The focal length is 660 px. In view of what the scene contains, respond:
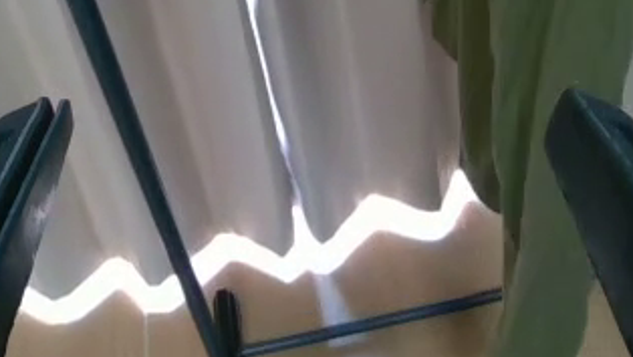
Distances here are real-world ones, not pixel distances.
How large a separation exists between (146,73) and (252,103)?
0.494ft

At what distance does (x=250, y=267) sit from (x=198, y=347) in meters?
0.155

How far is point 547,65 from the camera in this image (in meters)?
0.435

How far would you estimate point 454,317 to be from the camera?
104.3cm

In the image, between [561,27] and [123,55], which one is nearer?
[561,27]

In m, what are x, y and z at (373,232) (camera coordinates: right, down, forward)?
(0.093, 0.091, 1.133)

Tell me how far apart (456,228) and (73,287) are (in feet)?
2.117

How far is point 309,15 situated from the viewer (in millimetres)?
831

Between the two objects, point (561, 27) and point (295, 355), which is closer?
point (561, 27)

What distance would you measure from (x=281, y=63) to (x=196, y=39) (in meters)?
0.117

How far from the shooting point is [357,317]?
1.059m

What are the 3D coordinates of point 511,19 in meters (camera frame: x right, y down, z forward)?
(0.123, -0.102, 0.428)

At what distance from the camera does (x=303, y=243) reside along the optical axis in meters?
1.099

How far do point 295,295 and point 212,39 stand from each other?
467 millimetres

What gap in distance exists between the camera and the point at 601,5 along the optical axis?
1.271ft

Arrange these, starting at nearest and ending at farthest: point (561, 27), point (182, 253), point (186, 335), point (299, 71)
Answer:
point (561, 27), point (182, 253), point (299, 71), point (186, 335)

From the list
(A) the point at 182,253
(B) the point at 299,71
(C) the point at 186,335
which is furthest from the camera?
(C) the point at 186,335

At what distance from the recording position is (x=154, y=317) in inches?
43.87

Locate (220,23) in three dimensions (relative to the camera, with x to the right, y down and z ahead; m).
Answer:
(-0.121, -0.195, 0.812)

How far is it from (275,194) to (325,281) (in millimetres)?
193

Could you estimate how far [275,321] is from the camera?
3.508 ft

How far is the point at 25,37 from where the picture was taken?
2.536 ft

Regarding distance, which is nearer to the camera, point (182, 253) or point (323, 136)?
point (182, 253)
